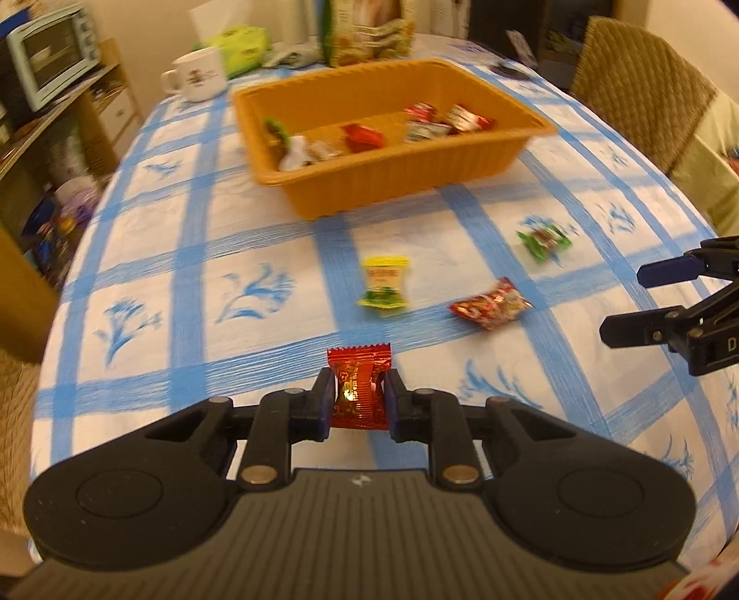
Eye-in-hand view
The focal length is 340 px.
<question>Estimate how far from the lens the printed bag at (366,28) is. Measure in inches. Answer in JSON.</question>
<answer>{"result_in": 18.8}</answer>
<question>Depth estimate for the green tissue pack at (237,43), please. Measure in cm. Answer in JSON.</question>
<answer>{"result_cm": 50.6}</answer>
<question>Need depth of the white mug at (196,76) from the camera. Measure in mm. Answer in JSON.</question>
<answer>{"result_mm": 431}</answer>
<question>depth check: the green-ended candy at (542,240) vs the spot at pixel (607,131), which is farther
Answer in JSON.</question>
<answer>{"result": "spot at pixel (607,131)"}</answer>
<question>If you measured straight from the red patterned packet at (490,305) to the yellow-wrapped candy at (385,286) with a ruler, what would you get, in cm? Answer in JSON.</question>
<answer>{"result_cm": 6.8}</answer>
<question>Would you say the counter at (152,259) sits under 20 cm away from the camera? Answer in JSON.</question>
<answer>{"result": false}</answer>
